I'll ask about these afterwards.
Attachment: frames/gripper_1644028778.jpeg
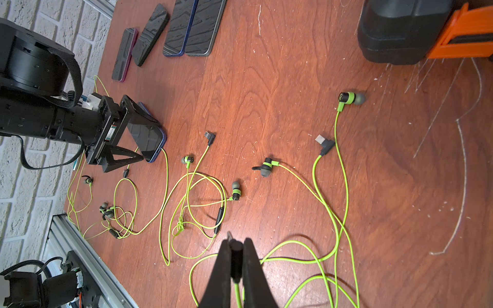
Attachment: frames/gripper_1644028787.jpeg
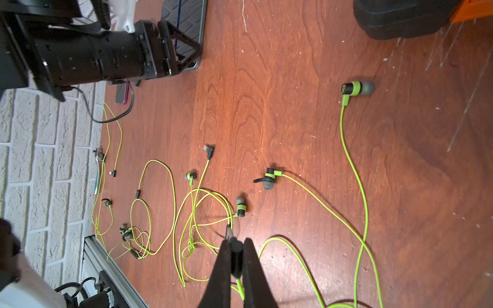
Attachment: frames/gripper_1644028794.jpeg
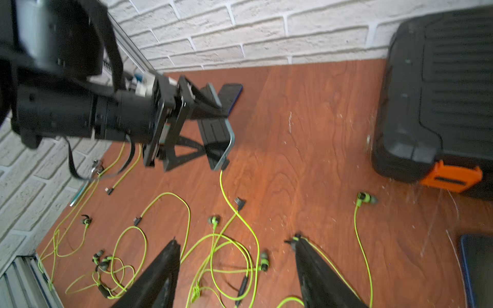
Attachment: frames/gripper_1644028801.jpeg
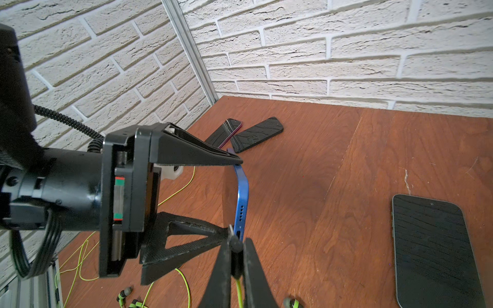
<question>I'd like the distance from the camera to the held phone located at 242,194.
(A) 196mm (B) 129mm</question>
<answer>(B) 129mm</answer>
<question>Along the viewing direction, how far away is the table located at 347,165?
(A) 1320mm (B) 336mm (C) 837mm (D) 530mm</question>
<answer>(B) 336mm</answer>
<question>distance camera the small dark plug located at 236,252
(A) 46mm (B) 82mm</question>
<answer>(B) 82mm</answer>
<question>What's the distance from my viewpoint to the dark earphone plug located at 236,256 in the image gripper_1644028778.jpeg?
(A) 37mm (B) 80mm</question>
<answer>(B) 80mm</answer>
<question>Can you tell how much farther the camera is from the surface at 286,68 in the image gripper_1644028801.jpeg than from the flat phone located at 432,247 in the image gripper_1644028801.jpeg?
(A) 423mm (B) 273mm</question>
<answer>(B) 273mm</answer>
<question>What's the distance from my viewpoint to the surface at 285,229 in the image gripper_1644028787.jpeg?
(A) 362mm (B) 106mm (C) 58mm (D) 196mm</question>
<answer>(D) 196mm</answer>
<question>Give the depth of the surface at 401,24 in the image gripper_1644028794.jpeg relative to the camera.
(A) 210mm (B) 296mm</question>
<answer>(B) 296mm</answer>
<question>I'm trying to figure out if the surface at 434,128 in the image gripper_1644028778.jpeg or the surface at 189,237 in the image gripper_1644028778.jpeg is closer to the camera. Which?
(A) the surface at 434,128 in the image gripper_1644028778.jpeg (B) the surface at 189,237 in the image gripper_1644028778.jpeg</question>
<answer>(A) the surface at 434,128 in the image gripper_1644028778.jpeg</answer>
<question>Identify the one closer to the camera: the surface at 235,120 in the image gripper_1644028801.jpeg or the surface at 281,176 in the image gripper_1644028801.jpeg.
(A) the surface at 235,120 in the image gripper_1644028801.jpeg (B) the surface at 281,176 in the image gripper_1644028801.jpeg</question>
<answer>(B) the surface at 281,176 in the image gripper_1644028801.jpeg</answer>
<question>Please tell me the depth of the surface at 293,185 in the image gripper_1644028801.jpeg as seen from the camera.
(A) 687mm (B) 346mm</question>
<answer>(B) 346mm</answer>
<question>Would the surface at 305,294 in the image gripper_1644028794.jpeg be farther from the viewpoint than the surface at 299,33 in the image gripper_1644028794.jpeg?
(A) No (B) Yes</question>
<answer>(A) No</answer>
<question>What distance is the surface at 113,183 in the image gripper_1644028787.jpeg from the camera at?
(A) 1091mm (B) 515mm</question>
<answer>(B) 515mm</answer>
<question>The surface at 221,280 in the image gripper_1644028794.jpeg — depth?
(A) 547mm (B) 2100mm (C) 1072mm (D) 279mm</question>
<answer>(D) 279mm</answer>
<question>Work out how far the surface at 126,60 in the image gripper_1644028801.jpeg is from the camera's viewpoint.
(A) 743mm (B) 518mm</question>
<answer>(B) 518mm</answer>
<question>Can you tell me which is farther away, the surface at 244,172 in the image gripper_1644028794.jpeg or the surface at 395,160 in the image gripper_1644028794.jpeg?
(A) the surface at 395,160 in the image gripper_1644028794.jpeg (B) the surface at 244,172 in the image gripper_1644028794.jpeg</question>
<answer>(B) the surface at 244,172 in the image gripper_1644028794.jpeg</answer>
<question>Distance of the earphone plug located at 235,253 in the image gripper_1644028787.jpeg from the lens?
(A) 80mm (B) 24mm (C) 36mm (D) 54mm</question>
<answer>(A) 80mm</answer>
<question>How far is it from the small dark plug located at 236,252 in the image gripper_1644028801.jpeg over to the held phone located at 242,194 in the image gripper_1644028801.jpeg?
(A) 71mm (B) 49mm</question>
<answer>(B) 49mm</answer>
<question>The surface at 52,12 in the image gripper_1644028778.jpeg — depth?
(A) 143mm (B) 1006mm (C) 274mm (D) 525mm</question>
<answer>(D) 525mm</answer>
